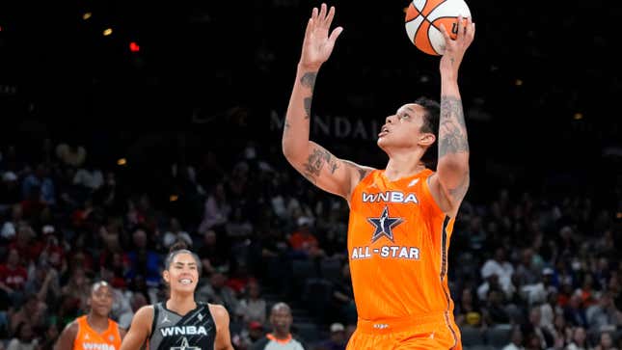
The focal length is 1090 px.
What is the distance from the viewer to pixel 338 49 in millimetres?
21812

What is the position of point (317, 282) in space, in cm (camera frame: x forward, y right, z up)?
(1591, 10, -158)

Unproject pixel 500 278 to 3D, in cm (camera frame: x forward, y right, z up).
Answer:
(1741, 303, -165)

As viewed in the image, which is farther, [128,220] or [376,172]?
[128,220]

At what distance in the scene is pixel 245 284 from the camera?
1522 centimetres

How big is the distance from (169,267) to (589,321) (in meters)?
10.8

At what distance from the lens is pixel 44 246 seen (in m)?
13.7

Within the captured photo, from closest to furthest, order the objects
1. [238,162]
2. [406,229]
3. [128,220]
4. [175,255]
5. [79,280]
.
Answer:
[406,229] → [175,255] → [79,280] → [128,220] → [238,162]

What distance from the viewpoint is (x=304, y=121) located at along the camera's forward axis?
5.09m

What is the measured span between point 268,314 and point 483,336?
3.10 m

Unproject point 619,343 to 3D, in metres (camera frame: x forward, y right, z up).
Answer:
(16.12, 4.58, -2.50)

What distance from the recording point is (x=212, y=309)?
786cm

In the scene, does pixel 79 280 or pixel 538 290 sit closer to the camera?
pixel 79 280

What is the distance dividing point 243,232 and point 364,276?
11807mm

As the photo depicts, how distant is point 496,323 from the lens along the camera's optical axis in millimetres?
15945

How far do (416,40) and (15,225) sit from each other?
9771 mm

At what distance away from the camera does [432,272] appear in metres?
4.92

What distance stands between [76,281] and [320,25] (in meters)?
8.54

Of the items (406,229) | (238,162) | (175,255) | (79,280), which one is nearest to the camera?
(406,229)

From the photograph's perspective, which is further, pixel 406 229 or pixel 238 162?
pixel 238 162

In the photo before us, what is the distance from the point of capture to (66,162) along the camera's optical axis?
54.7ft

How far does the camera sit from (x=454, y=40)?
4.84 metres

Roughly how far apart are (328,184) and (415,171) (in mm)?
429
